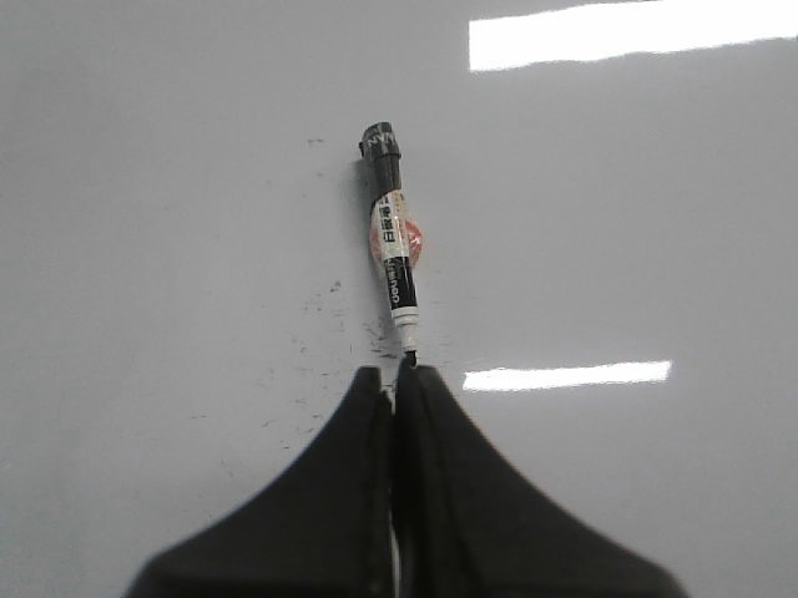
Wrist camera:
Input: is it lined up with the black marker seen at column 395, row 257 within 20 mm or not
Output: no
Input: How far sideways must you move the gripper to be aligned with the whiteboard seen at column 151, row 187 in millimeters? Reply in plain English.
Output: Just about 145 mm to the left.
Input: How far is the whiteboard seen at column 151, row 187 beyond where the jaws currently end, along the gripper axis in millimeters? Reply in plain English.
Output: 270 mm in the pointing direction.
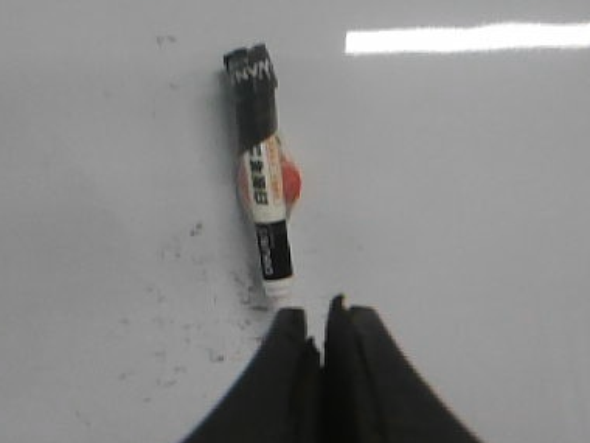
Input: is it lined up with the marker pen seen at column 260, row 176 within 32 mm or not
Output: no
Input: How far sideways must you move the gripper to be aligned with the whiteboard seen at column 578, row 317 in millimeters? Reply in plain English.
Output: Just about 126 mm to the right.
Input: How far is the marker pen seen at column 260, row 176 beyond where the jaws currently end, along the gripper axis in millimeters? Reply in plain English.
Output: 222 mm in the pointing direction.
